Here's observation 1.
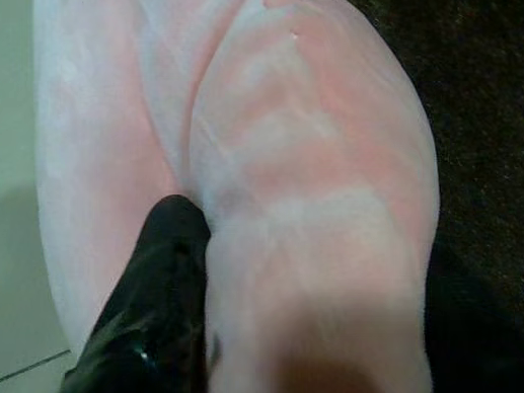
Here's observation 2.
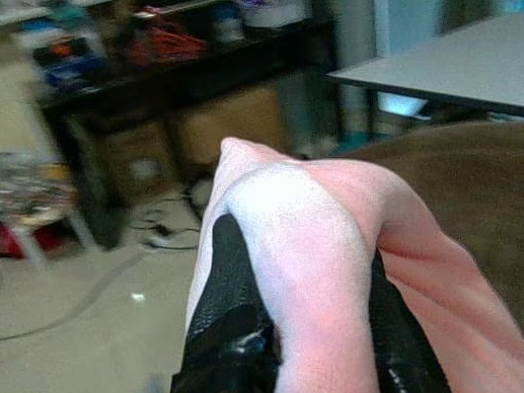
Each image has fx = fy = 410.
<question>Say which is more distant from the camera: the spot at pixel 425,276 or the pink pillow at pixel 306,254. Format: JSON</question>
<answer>{"result": "spot at pixel 425,276"}</answer>
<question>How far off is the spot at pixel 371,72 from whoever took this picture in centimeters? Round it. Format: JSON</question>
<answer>{"result_cm": 94}</answer>
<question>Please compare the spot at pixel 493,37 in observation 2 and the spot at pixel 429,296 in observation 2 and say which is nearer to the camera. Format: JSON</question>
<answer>{"result": "spot at pixel 429,296 in observation 2"}</answer>
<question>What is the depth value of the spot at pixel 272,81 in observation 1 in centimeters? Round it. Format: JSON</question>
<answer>{"result_cm": 7}</answer>
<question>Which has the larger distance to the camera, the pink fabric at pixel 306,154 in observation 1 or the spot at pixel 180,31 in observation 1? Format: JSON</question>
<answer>{"result": "spot at pixel 180,31 in observation 1"}</answer>
